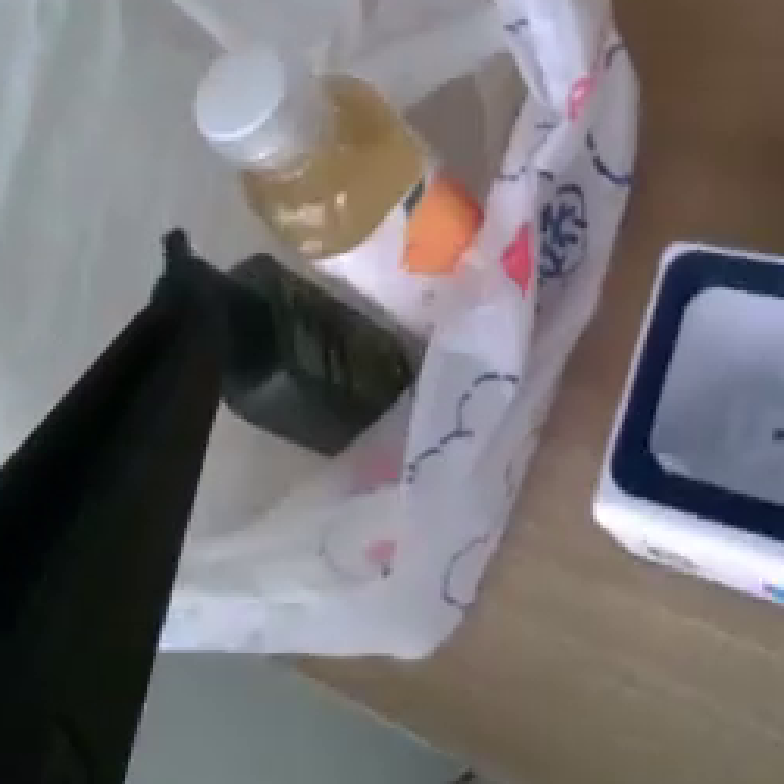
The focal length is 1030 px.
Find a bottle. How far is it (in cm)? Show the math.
Pixel: (348, 188)
Endpoints: (281, 237), (398, 120)
Size in the image = sqrt((398 - 281)**2 + (237 - 120)**2) = 165 px
True size ~ 6.0 cm
Distance from the camera = focal length * true size / size in the image = 1030 * 6.0 / 165 = 37.5 cm
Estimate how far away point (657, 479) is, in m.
0.342
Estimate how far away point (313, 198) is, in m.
0.353
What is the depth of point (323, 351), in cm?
41.6
